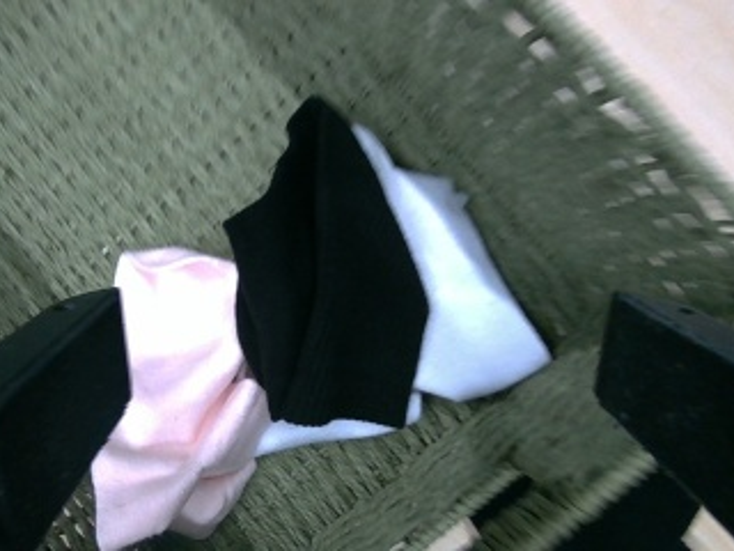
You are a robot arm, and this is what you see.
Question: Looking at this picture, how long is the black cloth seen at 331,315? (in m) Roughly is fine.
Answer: Looks like 0.13 m.

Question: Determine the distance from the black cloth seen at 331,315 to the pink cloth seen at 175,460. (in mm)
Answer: Roughly 94 mm in a straight line.

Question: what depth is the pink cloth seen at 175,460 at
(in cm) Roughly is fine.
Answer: Somewhere near 21 cm.

